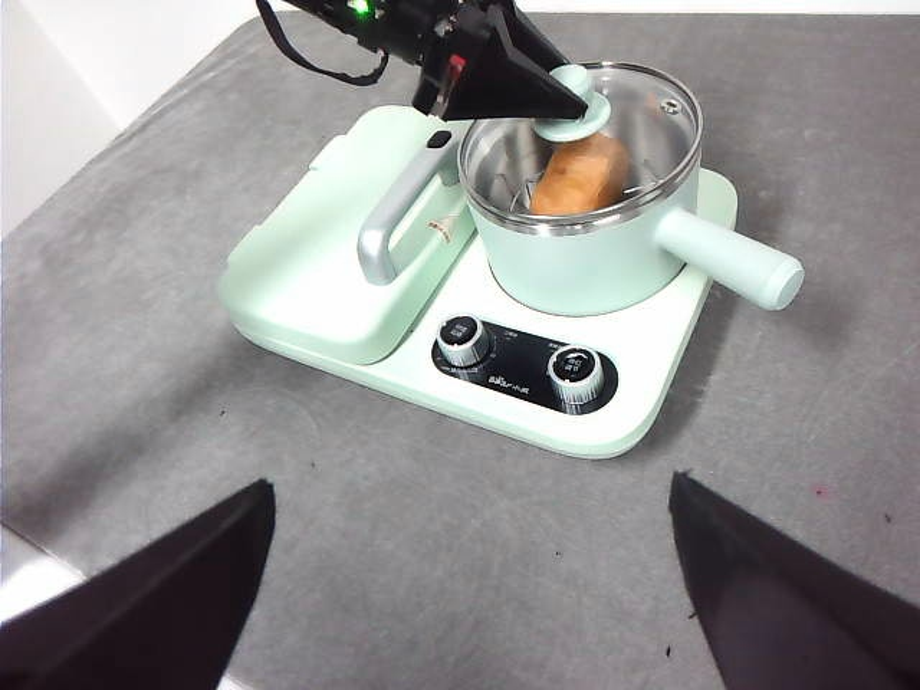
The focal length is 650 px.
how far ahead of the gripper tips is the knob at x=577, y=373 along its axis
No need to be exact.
about 26 cm

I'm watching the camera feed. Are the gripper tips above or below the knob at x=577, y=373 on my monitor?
below

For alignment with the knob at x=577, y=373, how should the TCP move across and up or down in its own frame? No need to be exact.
right: 6 cm, then down: 9 cm

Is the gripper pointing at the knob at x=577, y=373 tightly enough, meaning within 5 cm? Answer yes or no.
no

